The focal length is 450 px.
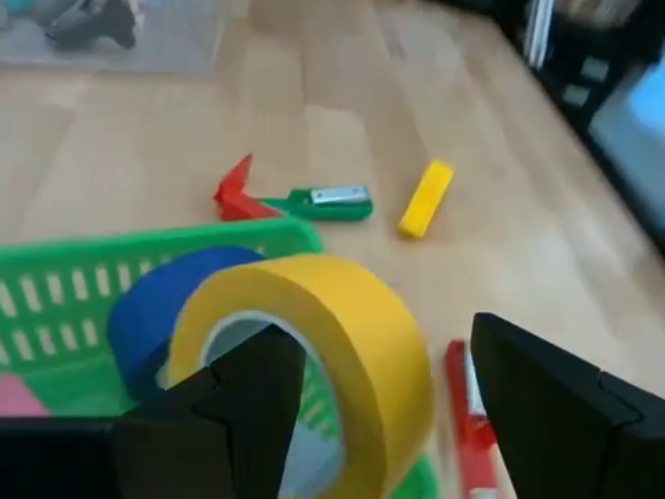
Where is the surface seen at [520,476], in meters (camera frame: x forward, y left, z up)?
(0.081, -0.035, -0.042)

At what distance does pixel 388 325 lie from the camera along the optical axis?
92 mm

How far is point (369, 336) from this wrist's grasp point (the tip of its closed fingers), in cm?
2.4

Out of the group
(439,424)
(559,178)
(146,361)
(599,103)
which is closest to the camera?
(146,361)

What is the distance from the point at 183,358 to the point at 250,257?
57mm

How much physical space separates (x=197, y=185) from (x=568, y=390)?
0.762 ft

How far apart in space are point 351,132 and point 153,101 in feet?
0.46

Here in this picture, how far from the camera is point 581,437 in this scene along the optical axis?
6.3 cm

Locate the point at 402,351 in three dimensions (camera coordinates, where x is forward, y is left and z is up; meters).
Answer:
(0.091, -0.014, -0.021)

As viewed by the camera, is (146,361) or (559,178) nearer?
(146,361)

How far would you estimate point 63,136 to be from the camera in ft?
0.84

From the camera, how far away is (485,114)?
42.4 centimetres

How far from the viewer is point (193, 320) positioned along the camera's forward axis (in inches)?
4.24

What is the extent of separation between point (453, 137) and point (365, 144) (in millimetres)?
92

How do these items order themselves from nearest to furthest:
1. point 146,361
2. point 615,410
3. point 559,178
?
point 615,410 < point 146,361 < point 559,178

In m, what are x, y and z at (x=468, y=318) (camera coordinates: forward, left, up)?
(0.250, -0.077, -0.039)

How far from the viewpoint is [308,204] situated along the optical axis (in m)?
0.26

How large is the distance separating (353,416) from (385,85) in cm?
37.0

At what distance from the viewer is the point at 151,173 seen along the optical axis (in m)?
0.26

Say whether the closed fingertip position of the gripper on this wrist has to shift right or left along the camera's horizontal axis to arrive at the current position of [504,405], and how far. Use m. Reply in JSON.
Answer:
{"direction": "right", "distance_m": 0.020}

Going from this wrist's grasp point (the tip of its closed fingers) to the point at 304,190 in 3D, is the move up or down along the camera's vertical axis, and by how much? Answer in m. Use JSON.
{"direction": "up", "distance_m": 0.054}

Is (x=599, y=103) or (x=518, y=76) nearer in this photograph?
(x=518, y=76)

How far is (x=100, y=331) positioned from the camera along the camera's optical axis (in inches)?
6.56

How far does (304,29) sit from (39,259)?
1.200 feet

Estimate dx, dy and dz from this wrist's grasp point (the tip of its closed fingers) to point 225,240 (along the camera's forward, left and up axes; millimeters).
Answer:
(58, 53, 23)

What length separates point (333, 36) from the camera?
439 mm

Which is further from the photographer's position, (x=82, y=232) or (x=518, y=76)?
(x=518, y=76)
